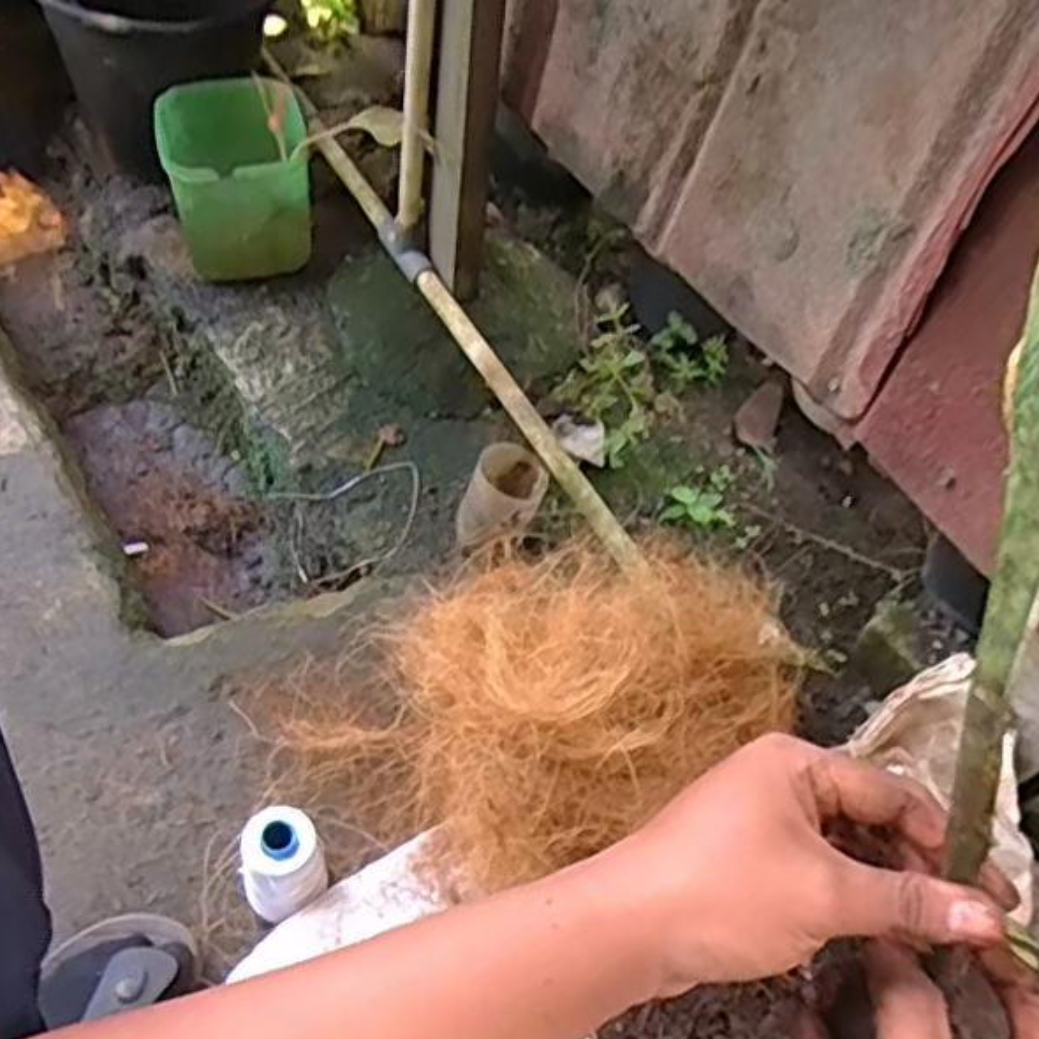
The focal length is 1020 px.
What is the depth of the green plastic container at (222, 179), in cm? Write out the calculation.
Edges: (232, 78), (232, 282)
True size ≈ 21.9 cm
Size in pixels = 282 - 78 = 204 px
Depth = focal length × true size / size in pixels = 1020 × 21.9 / 204 = 109.5 cm
